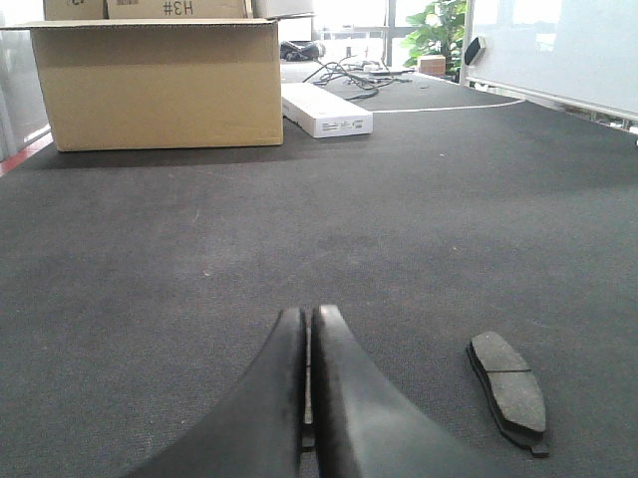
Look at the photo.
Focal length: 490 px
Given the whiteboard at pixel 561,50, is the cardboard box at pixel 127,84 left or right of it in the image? left
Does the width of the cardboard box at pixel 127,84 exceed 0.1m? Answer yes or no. Yes.
